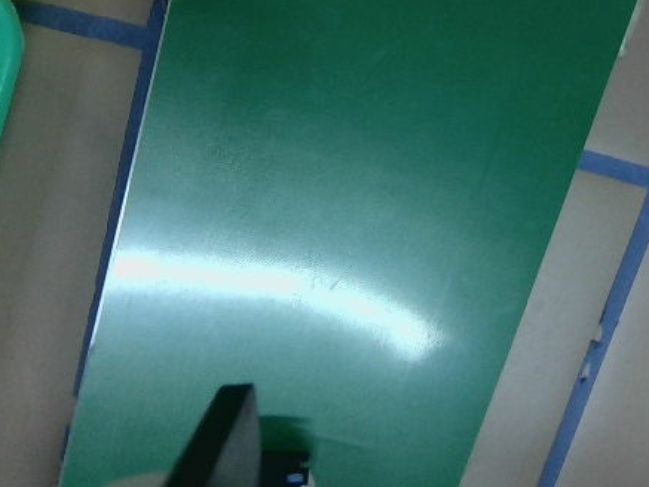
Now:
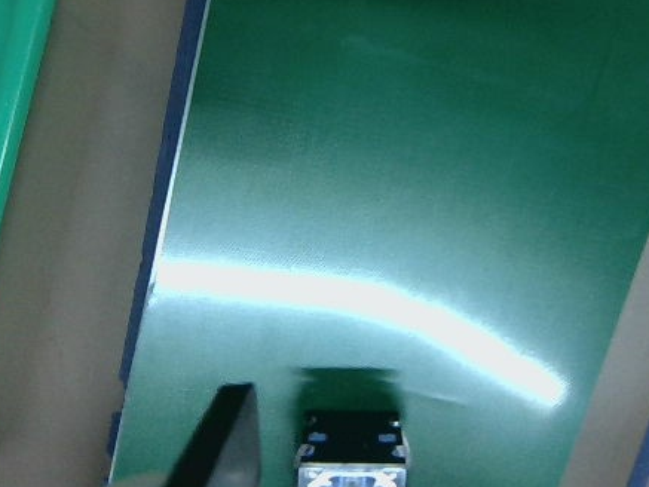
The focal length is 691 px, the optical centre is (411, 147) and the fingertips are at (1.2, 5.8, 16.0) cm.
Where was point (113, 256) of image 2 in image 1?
[69, 287]
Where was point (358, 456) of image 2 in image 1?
out of view
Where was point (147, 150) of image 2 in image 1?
[102, 193]
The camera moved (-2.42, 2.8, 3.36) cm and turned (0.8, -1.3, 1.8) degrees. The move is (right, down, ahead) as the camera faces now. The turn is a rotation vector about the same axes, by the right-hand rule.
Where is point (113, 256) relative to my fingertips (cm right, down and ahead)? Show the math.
In image 1: (69, 287)
Lens distortion: small
Without the rotation = (69, 287) rotated by (-0.8, 1.3, -1.8) degrees = (92, 306)
Shift in y = 306 - 256 = 50 px
Pixels from centre = 306 - 147 = 159 px
Depth = (focal length * move down - pixels from centre * move ahead) / shift = (691 * 2.8 - 159 * 3.36) / 50 = (1934.8 - 534.24) / 50 = 1400.56 / 50 = 28.0 cm
Right of the camera = (x - centre x) * depth / focal length = (113 - 411) * 28.0 / 691 = -12.1 cm
Down from the camera = (y - centre y) * depth / focal length = (256 - 147) * 28.0 / 691 = 4.4 cm
Offset = (right, down, depth) - fingertips = (-12.1, 4.4, 28.0) - (1.2, 5.8, 16.0) = (-13.3, -1.4, 12.0) cm
Is that point where the fingertips would close? no
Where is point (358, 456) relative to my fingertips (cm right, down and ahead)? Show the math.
In image 1: out of view, so can't triangulate
Depth: about 21.9 cm
Right of the camera = (x - centre x) * depth / focal length = (358 - 411) * 21.9 / 691 = -1.7 cm
Down from the camera = (y - centre y) * depth / focal length = (456 - 147) * 21.9 / 691 = 9.8 cm
Offset = (right, down, depth) - fingertips = (-1.7, 9.8, 21.9) - (1.2, 5.8, 16.0) = (-2.9, 4.0, 5.9) cm
Is that point where the fingertips would close? no
